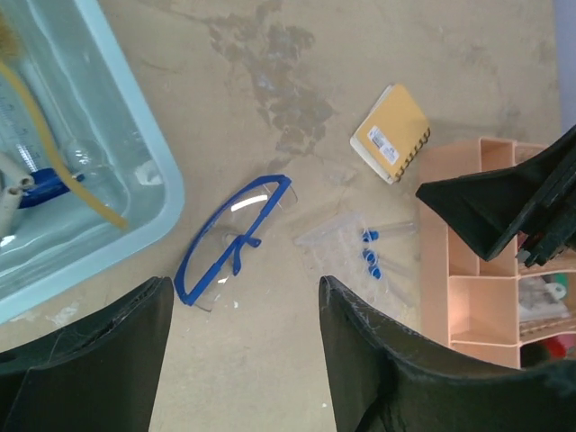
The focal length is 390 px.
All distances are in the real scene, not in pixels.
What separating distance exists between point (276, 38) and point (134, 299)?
1.253ft

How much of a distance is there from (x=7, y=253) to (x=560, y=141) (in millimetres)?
393

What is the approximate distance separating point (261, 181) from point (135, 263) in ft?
0.490

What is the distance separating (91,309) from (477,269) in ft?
1.421

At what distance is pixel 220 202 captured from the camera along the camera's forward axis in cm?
38.6

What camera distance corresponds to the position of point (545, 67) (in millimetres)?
675

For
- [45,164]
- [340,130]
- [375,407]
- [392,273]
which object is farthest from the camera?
[392,273]

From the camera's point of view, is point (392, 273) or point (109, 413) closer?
point (109, 413)

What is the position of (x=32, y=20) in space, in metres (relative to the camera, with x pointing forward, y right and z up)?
(0.287, -0.198, 0.152)

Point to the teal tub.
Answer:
[147, 171]

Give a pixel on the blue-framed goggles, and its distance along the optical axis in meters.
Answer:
(233,243), 0.360 meters

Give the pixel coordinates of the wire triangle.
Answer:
(4, 180)

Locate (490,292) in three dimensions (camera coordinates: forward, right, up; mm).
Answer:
(496, 253, -95)

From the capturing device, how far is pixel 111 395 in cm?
8.7

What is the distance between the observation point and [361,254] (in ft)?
1.542

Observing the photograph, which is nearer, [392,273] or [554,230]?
[554,230]

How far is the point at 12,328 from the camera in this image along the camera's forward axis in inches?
11.53

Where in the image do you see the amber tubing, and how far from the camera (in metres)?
(40, 123), 0.290 metres

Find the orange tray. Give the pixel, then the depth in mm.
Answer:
[467,270], 493 mm

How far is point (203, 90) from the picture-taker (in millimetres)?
381

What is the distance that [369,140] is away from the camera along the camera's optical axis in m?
0.468

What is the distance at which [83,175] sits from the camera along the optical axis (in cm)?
30.2
